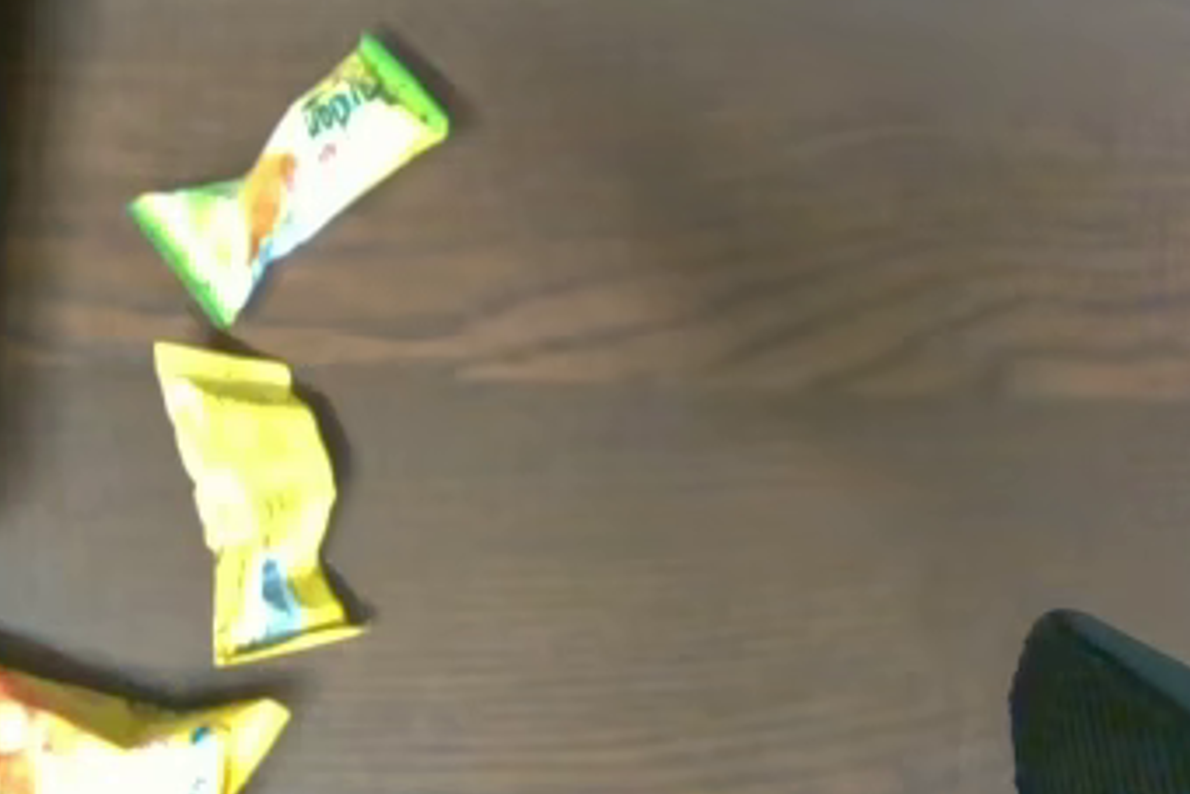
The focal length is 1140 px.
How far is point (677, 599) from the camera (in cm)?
42.1
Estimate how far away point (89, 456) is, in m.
0.413
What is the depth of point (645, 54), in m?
0.496
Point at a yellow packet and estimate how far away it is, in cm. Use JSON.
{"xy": [250, 435], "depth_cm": 39.1}
